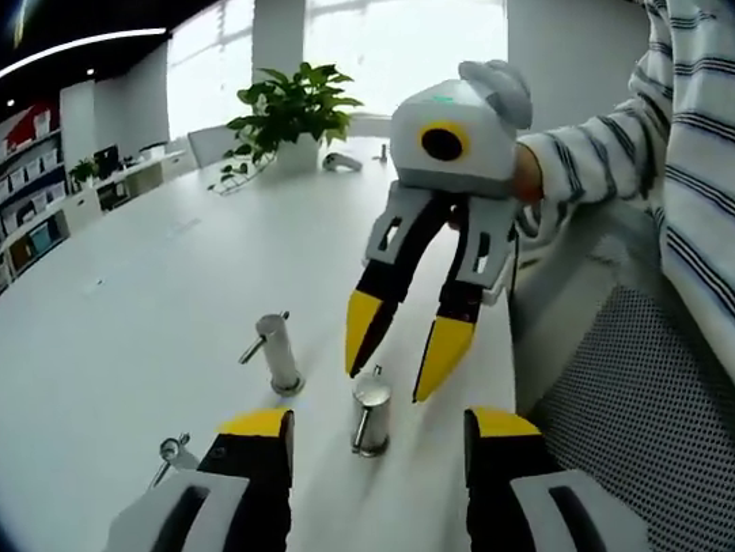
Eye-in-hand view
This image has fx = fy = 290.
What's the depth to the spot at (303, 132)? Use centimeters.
71.9 centimeters.
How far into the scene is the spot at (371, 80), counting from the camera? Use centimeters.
208.0 centimeters.
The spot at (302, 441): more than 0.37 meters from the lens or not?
No.
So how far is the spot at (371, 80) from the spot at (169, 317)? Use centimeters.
252.7 centimeters.
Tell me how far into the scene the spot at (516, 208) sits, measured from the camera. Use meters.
0.159 meters.
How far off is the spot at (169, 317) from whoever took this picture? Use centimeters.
26.8 centimeters.
